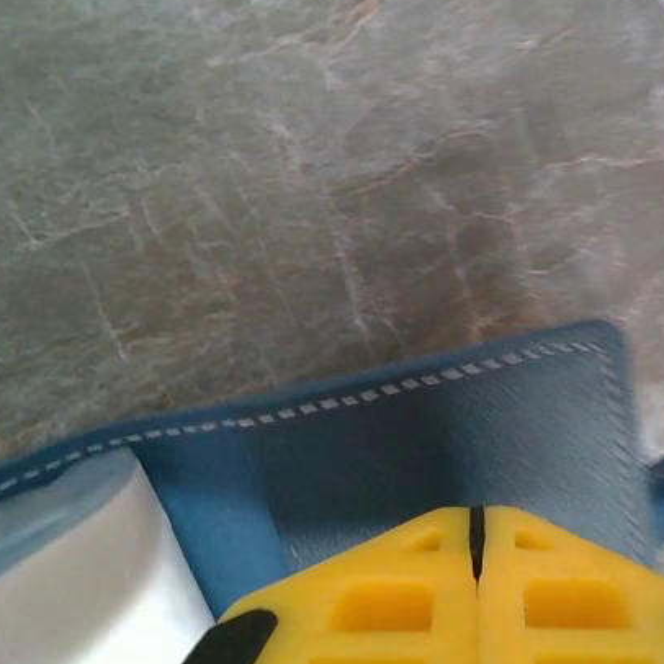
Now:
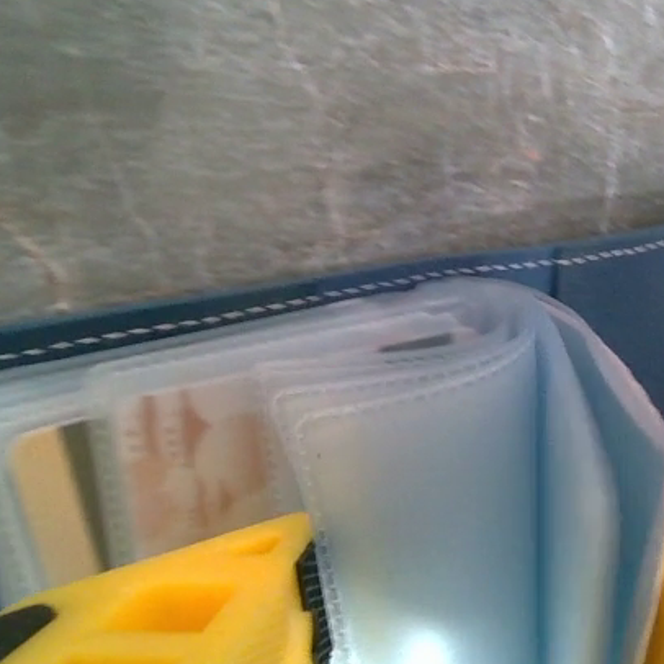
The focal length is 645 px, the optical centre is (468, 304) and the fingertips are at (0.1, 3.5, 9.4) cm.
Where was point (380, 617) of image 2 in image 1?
out of view
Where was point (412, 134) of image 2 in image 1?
[46, 316]
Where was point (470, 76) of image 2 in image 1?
[97, 231]
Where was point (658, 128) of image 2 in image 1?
[393, 195]
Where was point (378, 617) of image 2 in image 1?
out of view
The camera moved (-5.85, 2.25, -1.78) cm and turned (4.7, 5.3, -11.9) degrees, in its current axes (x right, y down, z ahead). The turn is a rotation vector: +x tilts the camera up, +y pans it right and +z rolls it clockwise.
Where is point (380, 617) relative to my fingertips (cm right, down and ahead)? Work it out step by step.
Match in image 1: out of view, so can't triangulate
Depth ≈ 8.9 cm
Right of the camera = (x - centre x) · depth / focal length = (380 - 468) · 8.9 / 645 = -1.2 cm
Down from the camera = (y - centre y) · depth / focal length = (617 - 304) · 8.9 / 645 = 4.3 cm
Offset = (right, down, depth) - fingertips = (-1.2, 4.3, 8.9) - (0.1, 3.5, 9.4) = (-1.3, 0.8, -0.5) cm
If I closed now, would that point be between the fingertips? yes
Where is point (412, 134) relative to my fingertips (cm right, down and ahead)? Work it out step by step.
Match in image 1: (46, 316)
Lens distortion: small
With the camera's turn undone = (46, 316) rotated by (-4.7, -5.3, 11.9) degrees = (-43, 271)
Parallax in x = -43 - 412 = -455 px
Pixels from centre = -43 - 468 = -511 px
Depth = (focal length · move right - pixels from centre · move ahead) / parallax = (645 · (-5.85) - (-511) · (-1.78)) / (-455) = (-3773.25 - 909.58) / (-455) = -4682.83 / (-455) = 10.3 cm
Right of the camera = (x - centre x) · depth / focal length = (412 - 468) · 10.3 / 645 = -0.9 cm
Down from the camera = (y - centre y) · depth / focal length = (134 - 304) · 10.3 / 645 = -2.7 cm
Offset = (right, down, depth) - fingertips = (-0.9, -2.7, 10.3) - (0.1, 3.5, 9.4) = (-1.0, -6.2, 0.9) cm
If I closed now, would that point be between the fingertips? no
